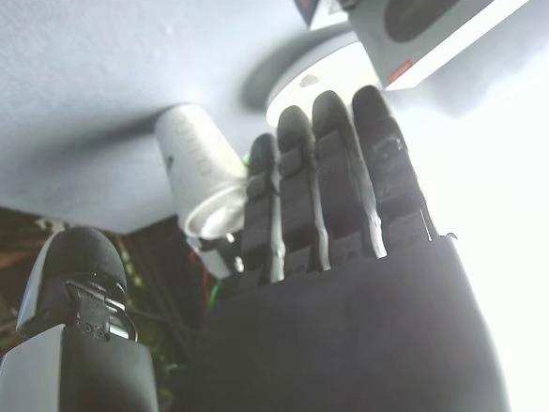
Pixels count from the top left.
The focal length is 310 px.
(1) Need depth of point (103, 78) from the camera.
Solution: The camera is 252 millimeters from point (103, 78).
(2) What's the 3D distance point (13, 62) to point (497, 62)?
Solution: The distance is about 597 millimeters.
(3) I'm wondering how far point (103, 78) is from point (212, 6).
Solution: The distance is about 101 millimeters.
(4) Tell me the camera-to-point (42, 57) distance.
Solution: Approximately 208 millimeters.
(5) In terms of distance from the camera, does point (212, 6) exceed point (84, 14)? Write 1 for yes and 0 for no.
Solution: 1
